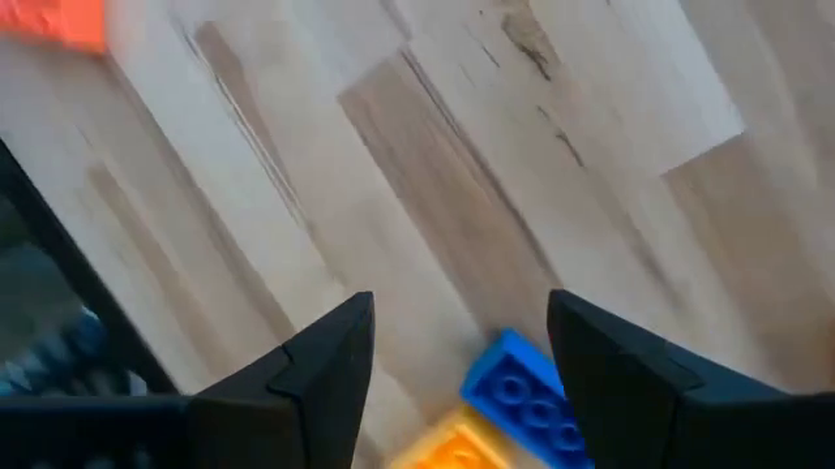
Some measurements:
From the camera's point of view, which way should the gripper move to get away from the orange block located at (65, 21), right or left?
right

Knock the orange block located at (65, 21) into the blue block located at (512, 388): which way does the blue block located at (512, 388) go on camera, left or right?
right

